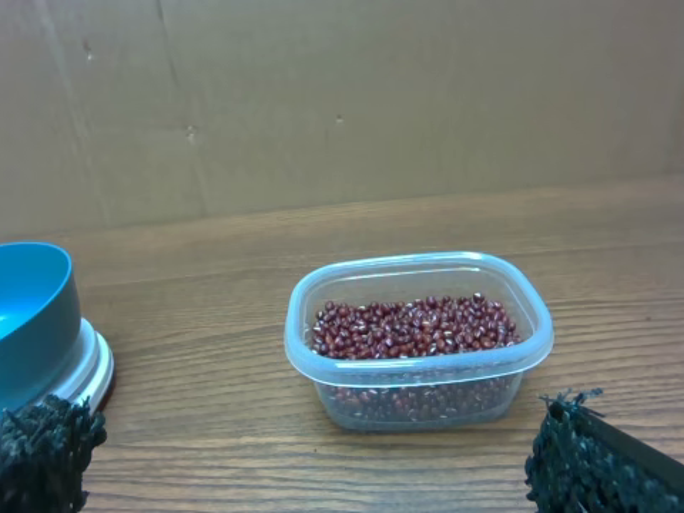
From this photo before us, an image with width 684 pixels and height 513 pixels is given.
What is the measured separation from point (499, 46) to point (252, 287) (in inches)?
15.48

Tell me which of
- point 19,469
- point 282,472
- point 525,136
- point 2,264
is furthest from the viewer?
point 525,136

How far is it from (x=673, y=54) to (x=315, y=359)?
1.876 ft

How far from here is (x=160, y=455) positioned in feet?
0.97

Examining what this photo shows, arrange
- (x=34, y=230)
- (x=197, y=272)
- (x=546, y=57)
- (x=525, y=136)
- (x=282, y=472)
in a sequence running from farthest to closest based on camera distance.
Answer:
(x=34, y=230) → (x=525, y=136) → (x=546, y=57) → (x=197, y=272) → (x=282, y=472)

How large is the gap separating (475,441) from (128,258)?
0.44m

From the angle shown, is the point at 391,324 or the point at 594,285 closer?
the point at 391,324

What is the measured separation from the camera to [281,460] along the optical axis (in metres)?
0.29

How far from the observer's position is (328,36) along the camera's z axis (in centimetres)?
53.0

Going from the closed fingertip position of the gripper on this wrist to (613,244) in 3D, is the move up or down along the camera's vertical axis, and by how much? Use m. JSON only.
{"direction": "up", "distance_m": 0.047}

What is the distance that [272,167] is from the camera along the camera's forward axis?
0.60 m

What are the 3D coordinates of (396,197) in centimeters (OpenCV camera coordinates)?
(7.3, -8.0, 62.7)

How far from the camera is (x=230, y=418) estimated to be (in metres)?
0.32

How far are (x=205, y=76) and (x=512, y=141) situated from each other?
1.275 feet

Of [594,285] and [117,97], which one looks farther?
[117,97]

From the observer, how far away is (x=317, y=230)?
22.24 inches

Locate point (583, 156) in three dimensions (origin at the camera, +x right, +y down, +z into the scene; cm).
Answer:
(30.9, -12.9, 60.6)

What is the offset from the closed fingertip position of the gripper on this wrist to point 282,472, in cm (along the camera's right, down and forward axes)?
(-3.1, 9.7, 18.6)

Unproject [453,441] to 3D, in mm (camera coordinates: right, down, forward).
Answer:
(69, 115, 291)

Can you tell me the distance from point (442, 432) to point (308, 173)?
397 millimetres

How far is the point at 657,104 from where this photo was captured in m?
0.58

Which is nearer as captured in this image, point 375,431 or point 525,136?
point 375,431

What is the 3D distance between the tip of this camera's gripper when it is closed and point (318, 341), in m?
0.22

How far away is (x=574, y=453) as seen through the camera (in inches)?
3.36

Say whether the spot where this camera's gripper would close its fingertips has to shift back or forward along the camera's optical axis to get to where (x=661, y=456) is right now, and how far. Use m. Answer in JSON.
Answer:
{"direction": "back", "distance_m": 0.023}

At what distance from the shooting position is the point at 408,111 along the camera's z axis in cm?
57.3

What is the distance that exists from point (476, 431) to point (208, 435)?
0.578 ft
